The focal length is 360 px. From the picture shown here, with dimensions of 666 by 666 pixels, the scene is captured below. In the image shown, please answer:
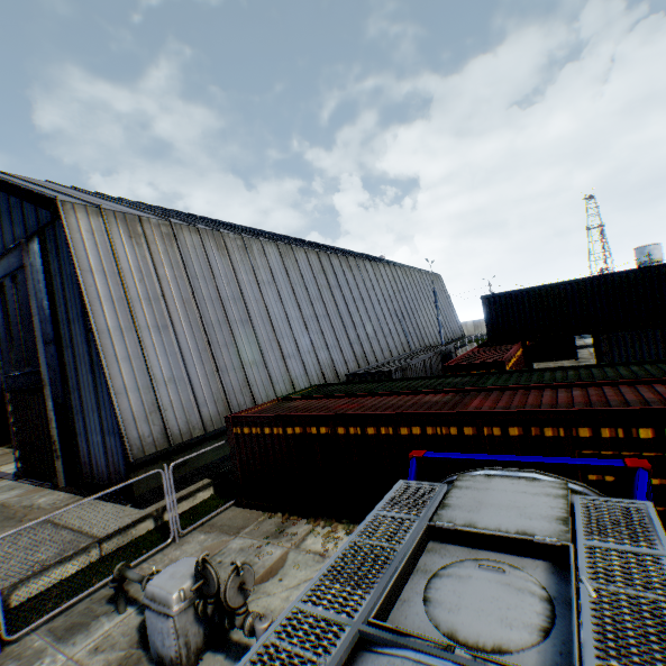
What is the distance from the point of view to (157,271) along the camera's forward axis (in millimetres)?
15333

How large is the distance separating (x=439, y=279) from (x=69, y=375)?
46225 millimetres

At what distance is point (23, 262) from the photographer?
15.6 metres

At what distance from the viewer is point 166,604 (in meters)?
5.97

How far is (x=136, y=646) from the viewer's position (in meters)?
6.72

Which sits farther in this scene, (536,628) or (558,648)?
(536,628)

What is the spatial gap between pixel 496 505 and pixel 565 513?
25.3 inches

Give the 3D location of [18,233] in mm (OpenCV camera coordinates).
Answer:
(-13672, -4348, 16082)

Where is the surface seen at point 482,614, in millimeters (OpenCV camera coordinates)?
(1129, 2126, 2678)

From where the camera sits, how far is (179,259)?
1641cm

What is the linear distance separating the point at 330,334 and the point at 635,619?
21.9 m

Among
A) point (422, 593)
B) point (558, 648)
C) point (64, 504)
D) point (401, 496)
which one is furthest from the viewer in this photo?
point (64, 504)

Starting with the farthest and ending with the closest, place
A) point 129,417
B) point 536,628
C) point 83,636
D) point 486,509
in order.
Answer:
1. point 129,417
2. point 83,636
3. point 486,509
4. point 536,628

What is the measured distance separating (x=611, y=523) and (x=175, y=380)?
1396 cm

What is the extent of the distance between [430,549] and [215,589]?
13.5 ft

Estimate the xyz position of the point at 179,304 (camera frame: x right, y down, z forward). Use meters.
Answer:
(-6.55, -1.19, 15.55)

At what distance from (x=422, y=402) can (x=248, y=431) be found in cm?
550

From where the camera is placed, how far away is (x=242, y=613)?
5.57 meters

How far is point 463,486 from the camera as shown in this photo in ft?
14.5

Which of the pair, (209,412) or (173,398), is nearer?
(173,398)

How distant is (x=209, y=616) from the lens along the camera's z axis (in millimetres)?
6353

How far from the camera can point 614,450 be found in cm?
632

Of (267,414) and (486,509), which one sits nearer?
(486,509)
